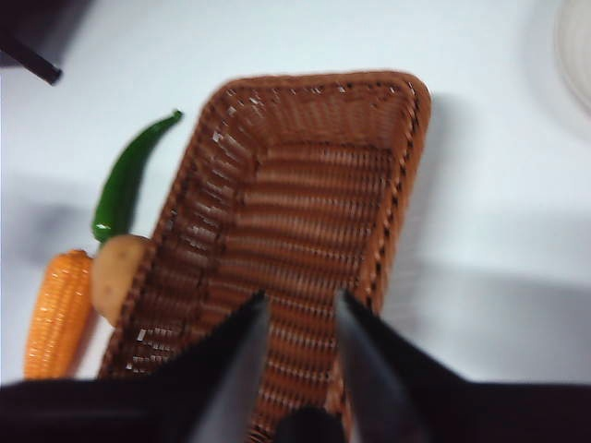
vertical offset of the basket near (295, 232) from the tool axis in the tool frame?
Down by 2.5 in
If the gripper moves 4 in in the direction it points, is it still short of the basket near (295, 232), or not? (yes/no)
Yes
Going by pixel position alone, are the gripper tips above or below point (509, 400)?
Above
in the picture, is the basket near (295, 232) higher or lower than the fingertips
Higher
